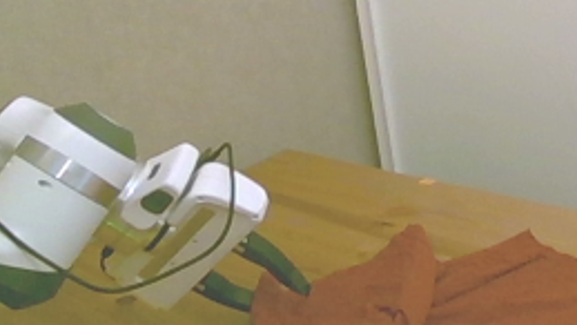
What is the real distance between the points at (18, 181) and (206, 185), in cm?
16.9
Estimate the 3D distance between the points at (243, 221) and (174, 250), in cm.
9.0
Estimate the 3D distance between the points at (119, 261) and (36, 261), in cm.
19.0
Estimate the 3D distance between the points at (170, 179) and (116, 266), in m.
0.15
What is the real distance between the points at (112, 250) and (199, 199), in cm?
15.3
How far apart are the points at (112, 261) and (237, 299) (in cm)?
13.7
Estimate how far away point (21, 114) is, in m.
0.80
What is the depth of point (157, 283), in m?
0.92
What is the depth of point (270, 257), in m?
0.90
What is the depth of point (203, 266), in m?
0.90
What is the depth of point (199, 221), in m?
0.87
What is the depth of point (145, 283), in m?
0.92
